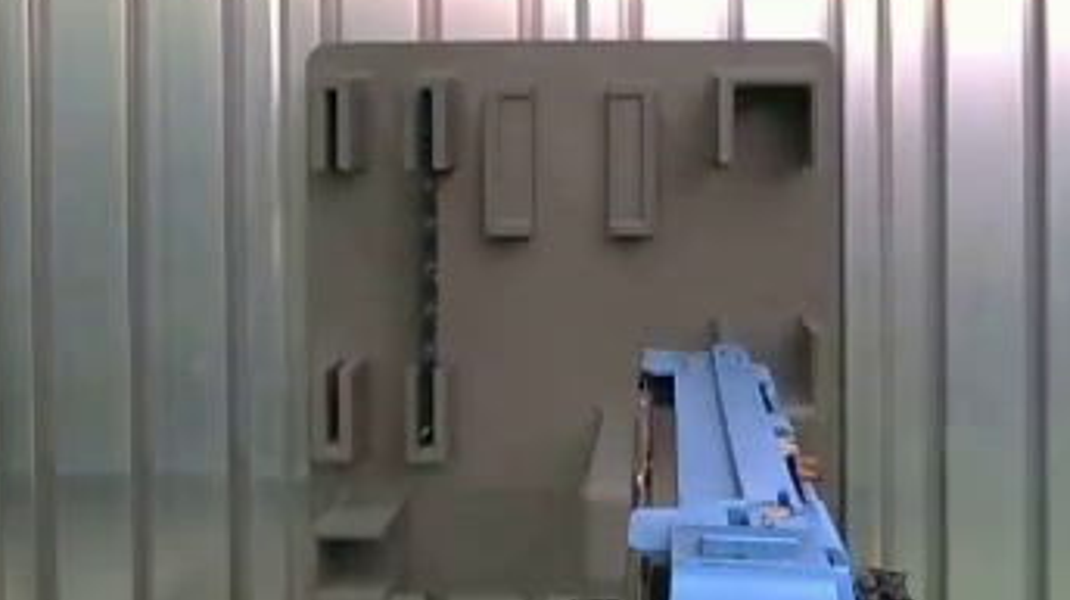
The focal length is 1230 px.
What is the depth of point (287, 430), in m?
0.49
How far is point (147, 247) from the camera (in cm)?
48.9
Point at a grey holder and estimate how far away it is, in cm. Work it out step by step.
Pixel: (636, 197)
Endpoints: (312, 324), (838, 324)
Apparent size = 838 − 312 = 526 px
Physical size ≈ 20.4 cm
Depth = focal length × physical size / apparent size = 1230 × 20.4 / 526 = 47.7 cm
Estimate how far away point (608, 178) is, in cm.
46.9
